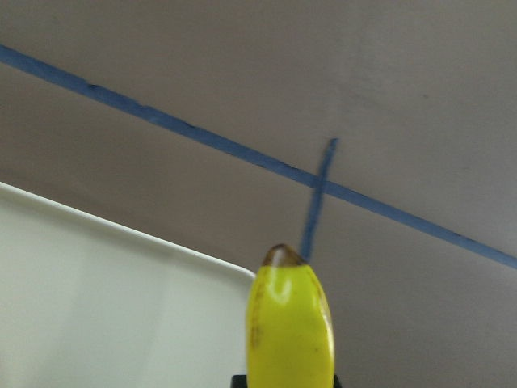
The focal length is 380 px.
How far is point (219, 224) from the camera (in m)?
0.259
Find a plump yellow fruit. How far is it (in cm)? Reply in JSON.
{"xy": [289, 339], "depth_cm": 12.8}
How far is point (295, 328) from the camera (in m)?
0.130
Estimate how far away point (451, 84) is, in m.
0.349
